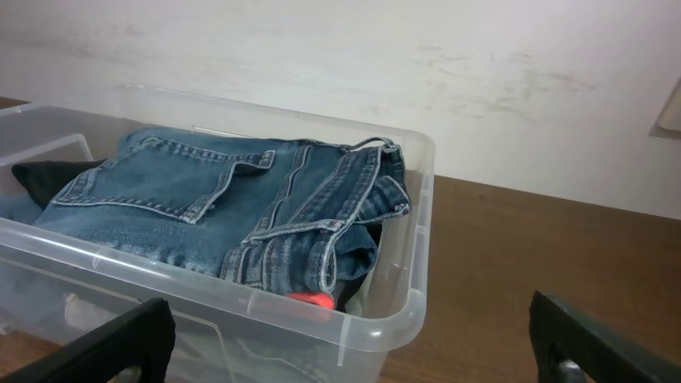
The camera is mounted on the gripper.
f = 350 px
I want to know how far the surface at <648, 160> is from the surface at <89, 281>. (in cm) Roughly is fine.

70cm.

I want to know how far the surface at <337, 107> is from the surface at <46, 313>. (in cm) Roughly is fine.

47cm.

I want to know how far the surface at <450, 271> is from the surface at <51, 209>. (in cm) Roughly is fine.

37cm.

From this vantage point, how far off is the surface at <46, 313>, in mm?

237mm.

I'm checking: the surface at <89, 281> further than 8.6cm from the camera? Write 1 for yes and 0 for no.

1

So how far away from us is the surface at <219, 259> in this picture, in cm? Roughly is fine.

20cm.

